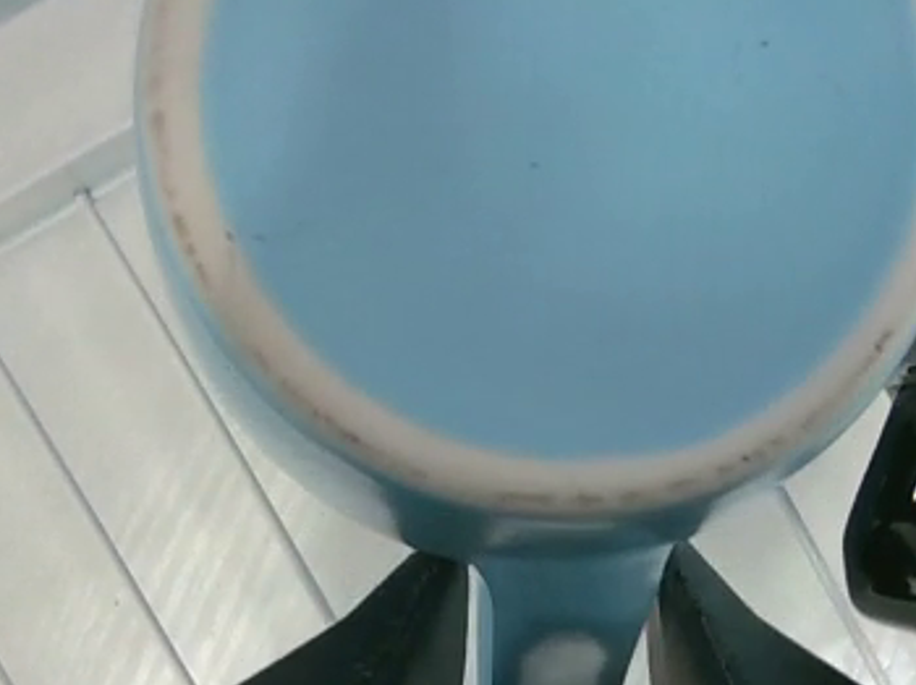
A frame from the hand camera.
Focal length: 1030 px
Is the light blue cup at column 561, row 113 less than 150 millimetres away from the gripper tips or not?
yes
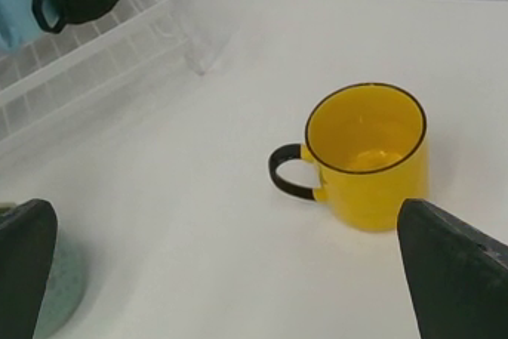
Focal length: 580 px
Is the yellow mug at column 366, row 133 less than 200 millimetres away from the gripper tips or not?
no
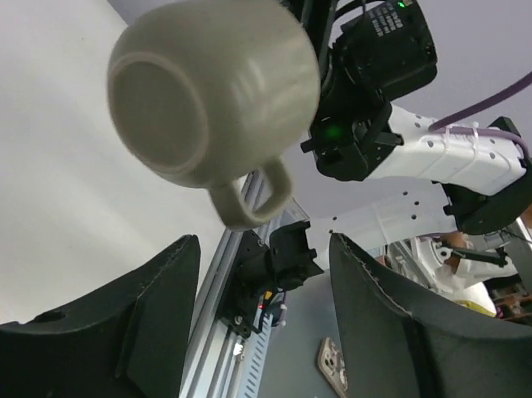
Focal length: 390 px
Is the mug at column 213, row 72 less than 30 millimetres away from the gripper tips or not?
no
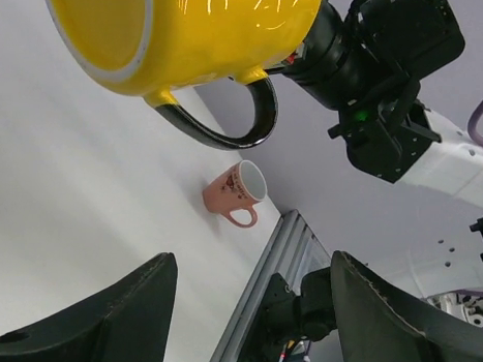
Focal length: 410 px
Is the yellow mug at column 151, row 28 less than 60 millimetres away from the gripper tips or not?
no
